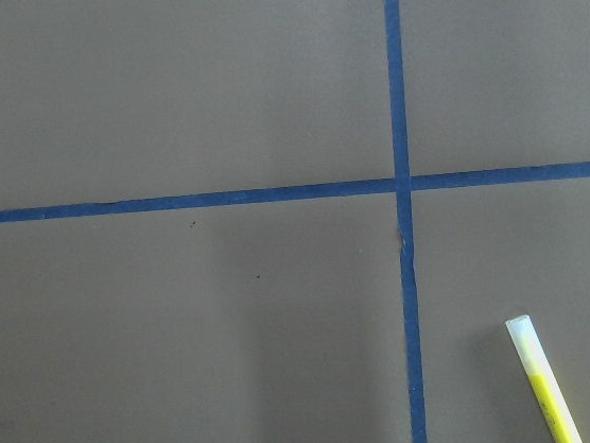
The camera's distance to pixel column 391, row 277 comes out to 34.5cm.
The direct distance between pixel column 582, row 372 and pixel column 250, row 151 works out to 27.4cm.
Pixel column 582, row 372 lies at roughly 31.7cm from the camera.
The depth of pixel column 287, row 124 is 36.2cm.
The straight-line distance between pixel column 391, row 277 and pixel column 121, row 263 is 20.9cm.
